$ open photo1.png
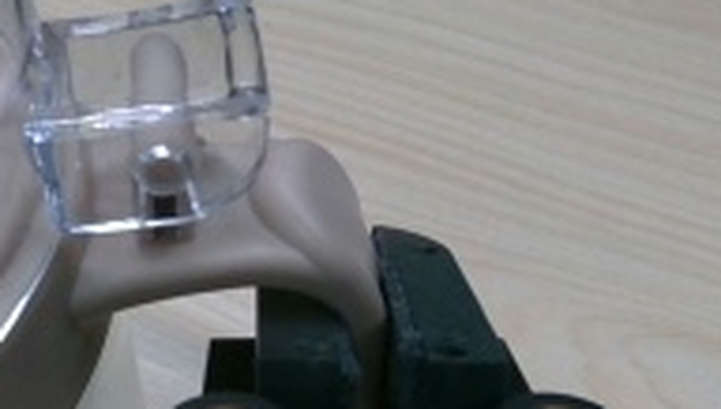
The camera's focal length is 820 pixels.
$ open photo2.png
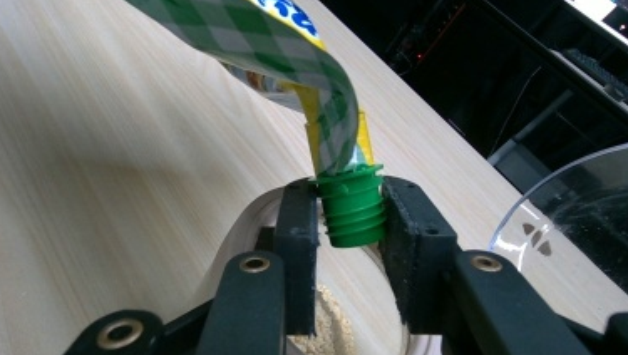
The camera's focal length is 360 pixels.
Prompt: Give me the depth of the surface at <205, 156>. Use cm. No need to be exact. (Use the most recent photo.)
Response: 26 cm

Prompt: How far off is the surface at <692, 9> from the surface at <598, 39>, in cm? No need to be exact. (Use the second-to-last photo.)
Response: 5 cm

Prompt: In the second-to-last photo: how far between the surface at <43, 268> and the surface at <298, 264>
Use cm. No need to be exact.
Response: 3 cm

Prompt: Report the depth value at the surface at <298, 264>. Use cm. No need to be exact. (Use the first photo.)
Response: 9 cm

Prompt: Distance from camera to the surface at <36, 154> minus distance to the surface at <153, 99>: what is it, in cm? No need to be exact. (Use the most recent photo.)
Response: -7 cm

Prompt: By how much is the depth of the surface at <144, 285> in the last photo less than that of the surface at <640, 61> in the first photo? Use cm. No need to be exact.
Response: 11 cm

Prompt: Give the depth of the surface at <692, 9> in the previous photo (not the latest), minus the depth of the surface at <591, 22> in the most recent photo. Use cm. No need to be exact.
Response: -102 cm

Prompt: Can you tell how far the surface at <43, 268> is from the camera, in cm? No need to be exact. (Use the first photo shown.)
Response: 9 cm

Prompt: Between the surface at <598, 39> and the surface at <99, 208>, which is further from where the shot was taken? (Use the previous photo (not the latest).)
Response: the surface at <598, 39>

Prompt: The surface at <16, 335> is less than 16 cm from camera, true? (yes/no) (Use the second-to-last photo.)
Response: yes

